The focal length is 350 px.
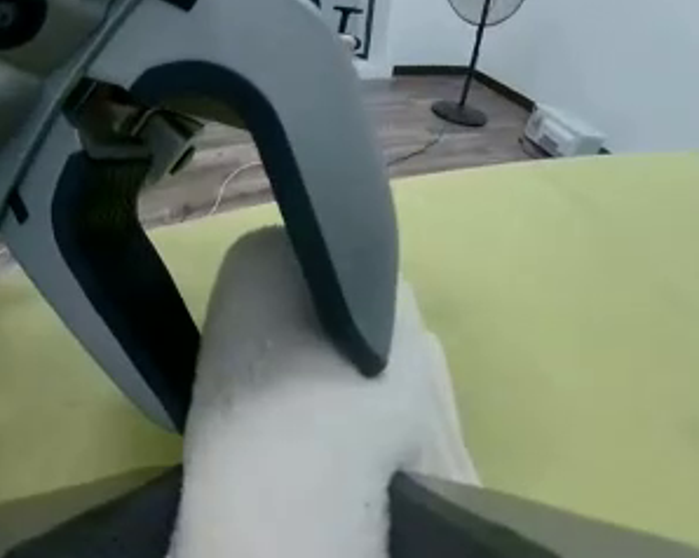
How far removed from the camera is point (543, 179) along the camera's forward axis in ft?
1.038

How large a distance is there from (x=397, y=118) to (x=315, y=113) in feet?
8.251

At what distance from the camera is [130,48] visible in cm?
8.1

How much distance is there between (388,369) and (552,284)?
0.547ft

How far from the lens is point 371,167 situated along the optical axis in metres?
0.095

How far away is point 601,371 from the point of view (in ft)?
0.576

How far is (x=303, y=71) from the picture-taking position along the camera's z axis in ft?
0.281

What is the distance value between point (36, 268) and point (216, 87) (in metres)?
0.087

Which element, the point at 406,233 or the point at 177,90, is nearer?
the point at 177,90

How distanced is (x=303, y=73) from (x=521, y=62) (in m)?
3.289

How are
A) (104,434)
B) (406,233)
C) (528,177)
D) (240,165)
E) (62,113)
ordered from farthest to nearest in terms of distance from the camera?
(240,165) > (528,177) > (406,233) > (104,434) > (62,113)

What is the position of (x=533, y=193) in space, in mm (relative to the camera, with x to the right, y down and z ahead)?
(159, -73, 295)

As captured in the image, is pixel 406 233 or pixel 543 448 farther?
pixel 406 233

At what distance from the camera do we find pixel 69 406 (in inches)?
4.96

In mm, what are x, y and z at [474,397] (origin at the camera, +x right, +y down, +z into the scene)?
(59, 54, 158)

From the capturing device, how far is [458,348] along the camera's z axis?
176mm

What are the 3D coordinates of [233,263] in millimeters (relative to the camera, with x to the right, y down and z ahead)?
(-40, -6, 118)

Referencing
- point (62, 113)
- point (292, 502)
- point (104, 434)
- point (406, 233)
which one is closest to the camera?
point (292, 502)

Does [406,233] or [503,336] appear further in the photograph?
[406,233]

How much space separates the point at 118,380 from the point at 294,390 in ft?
0.231

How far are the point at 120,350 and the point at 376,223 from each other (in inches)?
3.66

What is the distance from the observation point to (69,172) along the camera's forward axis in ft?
0.292

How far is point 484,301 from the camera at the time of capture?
0.201 m
